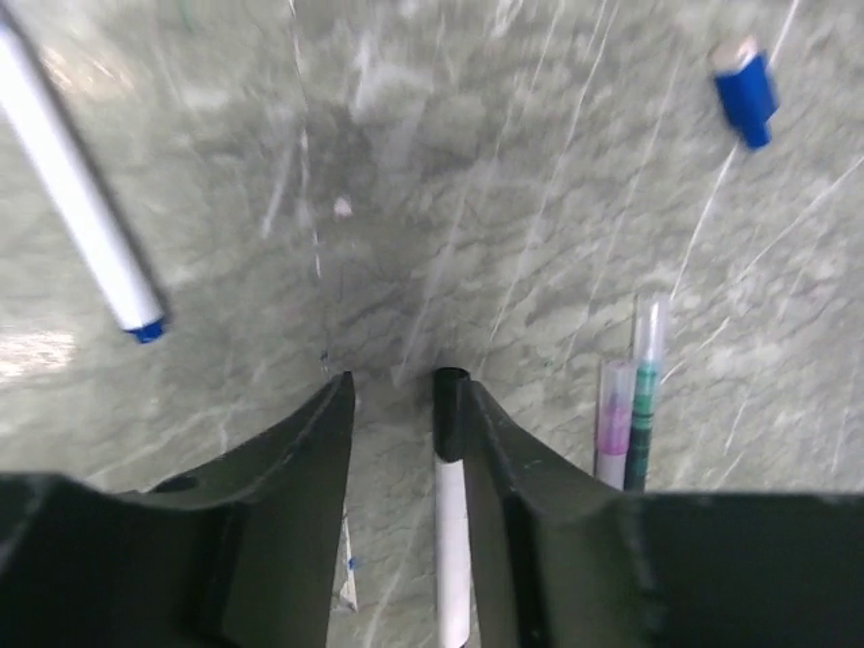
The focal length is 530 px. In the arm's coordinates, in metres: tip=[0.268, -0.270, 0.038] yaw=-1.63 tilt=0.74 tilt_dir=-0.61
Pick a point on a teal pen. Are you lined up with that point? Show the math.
Teal pen: pixel (652, 307)
Where the gripper would land if it went straight down: (380, 364)
Gap right in the picture ≈ 0.110 m
Gap up in the picture ≈ 0.011 m
Picture right, in the arm's axes = (cos(yaw), sin(yaw)) = (cos(-1.63), sin(-1.63)) = (-0.059, -0.998)
Picture up, in the arm's axes = (-sin(yaw), cos(yaw)) = (0.998, -0.059)
Move = gap right × picture right + gap up × picture up = 0.110 × (-0.059, -0.998) + 0.011 × (0.998, -0.059) = (0.004, -0.110) m
New position = tip + move = (0.268, -0.270) + (0.004, -0.110) = (0.272, -0.380) m
Length of the move = √(0.004² + (-0.110)²) = 0.110 m
Lined up (within 0.02 m)? 0.110 ≥ 0.02, so no
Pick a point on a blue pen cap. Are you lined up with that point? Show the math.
Blue pen cap: pixel (743, 80)
Where the gripper would land if it went straight down: (380, 364)
Gap right in the picture ≈ 0.126 m
Gap up in the picture ≈ 0.092 m
Picture right, in the arm's axes = (cos(yaw), sin(yaw)) = (cos(-1.63), sin(-1.63)) = (-0.059, -0.998)
Picture up, in the arm's axes = (-sin(yaw), cos(yaw)) = (0.998, -0.059)
Move = gap right × picture right + gap up × picture up = 0.126 × (-0.059, -0.998) + 0.092 × (0.998, -0.059) = (0.084, -0.131) m
New position = tip + move = (0.268, -0.270) + (0.084, -0.131) = (0.352, -0.401) m
Length of the move = √(0.084² + (-0.131)²) = 0.156 m
Lined up (within 0.02 m)? 0.156 ≥ 0.02, so no
